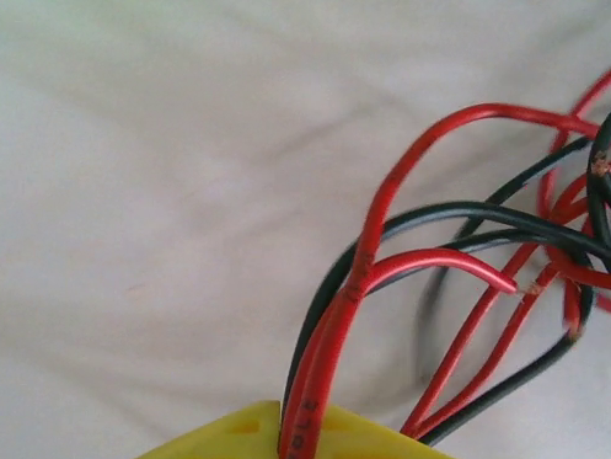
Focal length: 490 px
- Point x=487, y=256 — depth? Reply in plain English.
- Close to 13.4 cm.
- How far is point x=595, y=22 from where the picture was taken? Reply in plain English.
- Approximately 14.5 cm.
- what is distance between point x=487, y=256 and point x=141, y=374
Reply in plain English.
- Close to 10.1 cm.
- I'd like the distance from the camera to point x=437, y=428. Reply in plain English.
- The depth is 12.4 cm.
